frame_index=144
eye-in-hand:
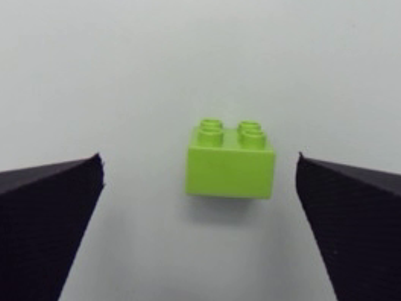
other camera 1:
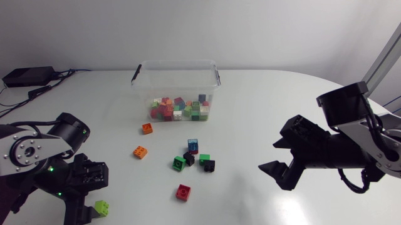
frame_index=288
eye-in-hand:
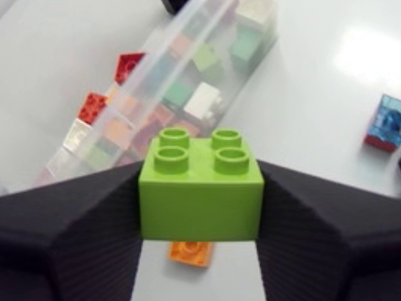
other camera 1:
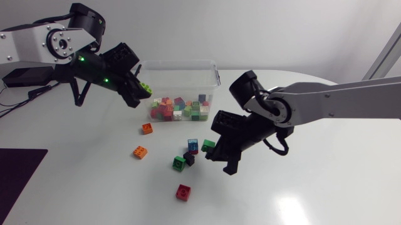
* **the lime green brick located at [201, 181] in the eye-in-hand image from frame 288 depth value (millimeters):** 95
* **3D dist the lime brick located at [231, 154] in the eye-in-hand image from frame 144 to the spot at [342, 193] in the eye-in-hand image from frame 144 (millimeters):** 44
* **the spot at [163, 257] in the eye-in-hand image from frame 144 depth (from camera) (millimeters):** 175
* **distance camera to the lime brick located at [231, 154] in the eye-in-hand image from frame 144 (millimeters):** 120
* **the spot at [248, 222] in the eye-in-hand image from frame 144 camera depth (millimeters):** 166
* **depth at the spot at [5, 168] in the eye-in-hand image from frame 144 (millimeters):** 165
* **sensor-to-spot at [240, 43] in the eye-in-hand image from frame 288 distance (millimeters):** 260
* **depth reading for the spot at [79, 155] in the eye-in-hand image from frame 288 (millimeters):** 147
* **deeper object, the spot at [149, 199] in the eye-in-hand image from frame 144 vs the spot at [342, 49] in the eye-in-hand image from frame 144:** spot at [149, 199] in the eye-in-hand image from frame 144
